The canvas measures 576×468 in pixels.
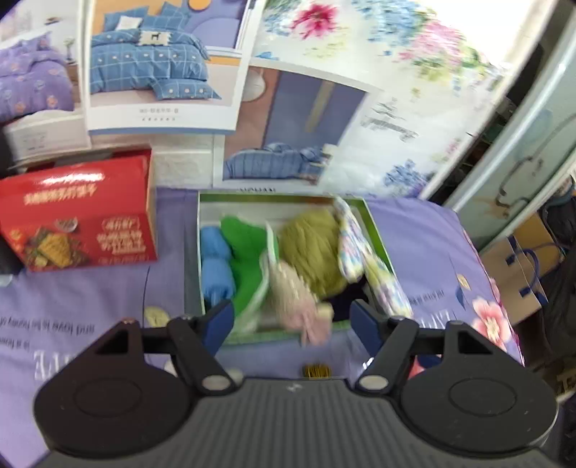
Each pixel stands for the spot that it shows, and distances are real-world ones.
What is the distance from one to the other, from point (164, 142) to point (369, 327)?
0.37 m

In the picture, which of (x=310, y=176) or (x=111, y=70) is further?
(x=310, y=176)

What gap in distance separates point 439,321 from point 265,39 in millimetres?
542

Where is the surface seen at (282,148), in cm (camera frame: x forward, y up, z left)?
(39.9, 14.2, 2.1)

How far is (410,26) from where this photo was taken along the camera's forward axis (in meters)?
0.26

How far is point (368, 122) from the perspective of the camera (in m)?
0.40

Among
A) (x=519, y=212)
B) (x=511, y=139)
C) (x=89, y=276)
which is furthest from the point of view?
(x=519, y=212)

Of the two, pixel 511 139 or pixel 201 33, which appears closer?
pixel 201 33

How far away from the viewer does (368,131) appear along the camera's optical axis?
41.6 centimetres

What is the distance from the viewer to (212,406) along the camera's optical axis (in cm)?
5.0

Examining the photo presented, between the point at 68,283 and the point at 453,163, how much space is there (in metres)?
0.79

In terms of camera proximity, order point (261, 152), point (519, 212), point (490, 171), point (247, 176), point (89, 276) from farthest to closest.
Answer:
1. point (519, 212)
2. point (490, 171)
3. point (247, 176)
4. point (261, 152)
5. point (89, 276)

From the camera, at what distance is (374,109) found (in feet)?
1.25

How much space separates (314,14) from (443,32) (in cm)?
20.6

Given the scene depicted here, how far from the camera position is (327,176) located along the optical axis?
0.47m

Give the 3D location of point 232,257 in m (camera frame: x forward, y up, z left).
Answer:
(0.338, -0.023, 0.083)

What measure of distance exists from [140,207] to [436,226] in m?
0.61

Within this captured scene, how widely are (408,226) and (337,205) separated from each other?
0.896 feet

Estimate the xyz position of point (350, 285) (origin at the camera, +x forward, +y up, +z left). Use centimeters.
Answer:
(37.4, -6.6, -7.7)

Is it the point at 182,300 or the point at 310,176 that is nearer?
the point at 182,300

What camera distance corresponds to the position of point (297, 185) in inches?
18.99

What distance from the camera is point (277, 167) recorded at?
0.44m

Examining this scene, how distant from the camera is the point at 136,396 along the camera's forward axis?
0.157ft
